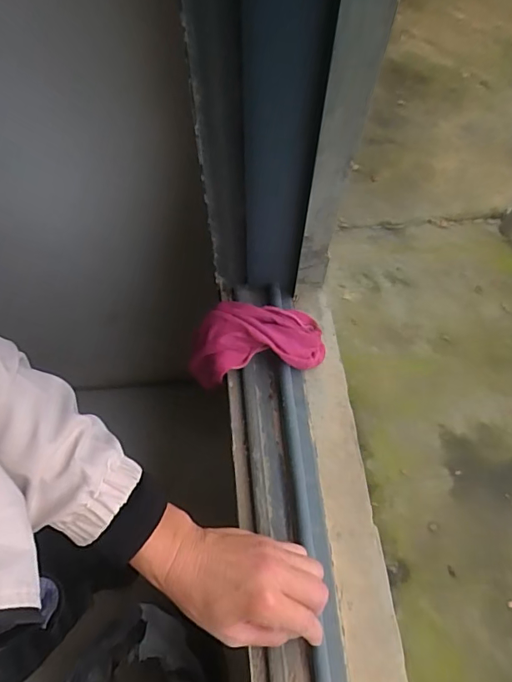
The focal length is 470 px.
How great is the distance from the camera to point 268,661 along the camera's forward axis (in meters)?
0.405

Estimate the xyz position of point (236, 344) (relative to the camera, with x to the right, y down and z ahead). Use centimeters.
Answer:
(-2.0, 0.4, 49.1)

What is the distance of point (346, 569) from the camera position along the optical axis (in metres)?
0.457

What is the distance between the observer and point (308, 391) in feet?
1.734

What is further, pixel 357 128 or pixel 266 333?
pixel 266 333

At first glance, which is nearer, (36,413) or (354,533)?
(36,413)

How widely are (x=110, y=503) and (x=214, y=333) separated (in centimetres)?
20.0

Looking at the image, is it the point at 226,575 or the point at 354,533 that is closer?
the point at 226,575

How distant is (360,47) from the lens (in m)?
0.334

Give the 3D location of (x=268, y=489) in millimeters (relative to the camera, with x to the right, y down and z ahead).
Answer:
(13, 147, 466)

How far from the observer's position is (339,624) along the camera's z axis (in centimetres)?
43.3

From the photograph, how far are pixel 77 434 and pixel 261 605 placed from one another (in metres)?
0.188

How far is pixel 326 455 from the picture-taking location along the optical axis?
50.8cm

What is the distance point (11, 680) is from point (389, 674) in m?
0.320

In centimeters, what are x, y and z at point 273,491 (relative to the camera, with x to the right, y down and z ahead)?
(1.7, 15.0, 46.8)

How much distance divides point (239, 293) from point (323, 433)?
0.186 m

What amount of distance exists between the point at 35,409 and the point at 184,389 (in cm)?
58.9

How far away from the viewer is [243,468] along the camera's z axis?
472mm

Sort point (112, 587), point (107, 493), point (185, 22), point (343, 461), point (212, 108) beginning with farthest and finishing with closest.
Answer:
1. point (112, 587)
2. point (343, 461)
3. point (107, 493)
4. point (212, 108)
5. point (185, 22)

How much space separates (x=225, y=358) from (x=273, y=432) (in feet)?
0.306

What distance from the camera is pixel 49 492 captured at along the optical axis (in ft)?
1.138

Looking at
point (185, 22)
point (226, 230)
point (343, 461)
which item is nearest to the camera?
point (185, 22)

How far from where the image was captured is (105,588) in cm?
106.4
